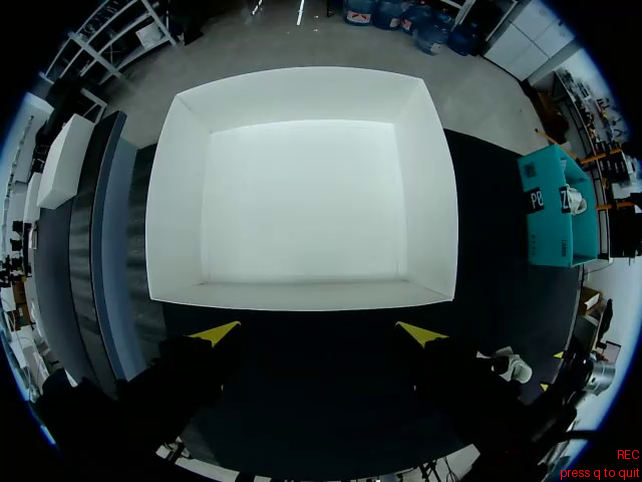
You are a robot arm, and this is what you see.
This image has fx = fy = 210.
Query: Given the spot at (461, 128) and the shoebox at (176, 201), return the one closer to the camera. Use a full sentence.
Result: Checking the spot at (461, 128) against the shoebox at (176, 201), the one with less depth is the shoebox at (176, 201).
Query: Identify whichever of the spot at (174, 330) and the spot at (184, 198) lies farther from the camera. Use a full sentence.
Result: Comparing the spot at (174, 330) with the spot at (184, 198), the object at greater depth is the spot at (174, 330).
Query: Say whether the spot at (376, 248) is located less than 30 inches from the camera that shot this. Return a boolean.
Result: true
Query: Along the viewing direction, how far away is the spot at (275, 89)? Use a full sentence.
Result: In camera coordinates, the spot at (275, 89) has a depth of 10.0 inches.
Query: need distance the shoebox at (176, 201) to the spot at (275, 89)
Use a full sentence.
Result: From the shoebox at (176, 201) to the spot at (275, 89) it is 9.0 inches.
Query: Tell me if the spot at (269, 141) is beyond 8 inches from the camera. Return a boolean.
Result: true
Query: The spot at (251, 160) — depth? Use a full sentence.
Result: From where the picture was taken, the spot at (251, 160) is about 13.6 inches away.
